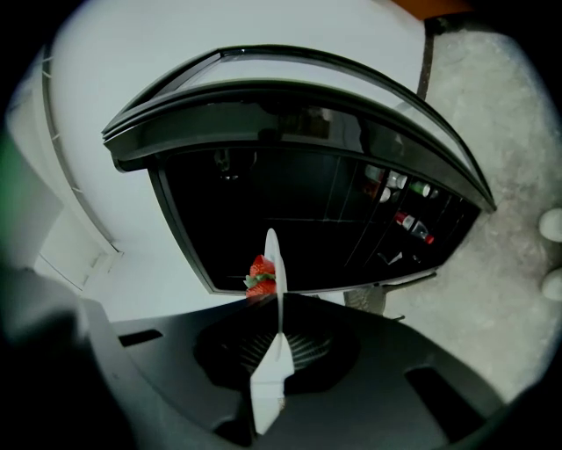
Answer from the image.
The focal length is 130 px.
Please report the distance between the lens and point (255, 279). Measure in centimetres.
13.9
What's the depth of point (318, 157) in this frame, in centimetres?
39.5
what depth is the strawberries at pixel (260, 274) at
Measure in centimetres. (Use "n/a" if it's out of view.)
13.4
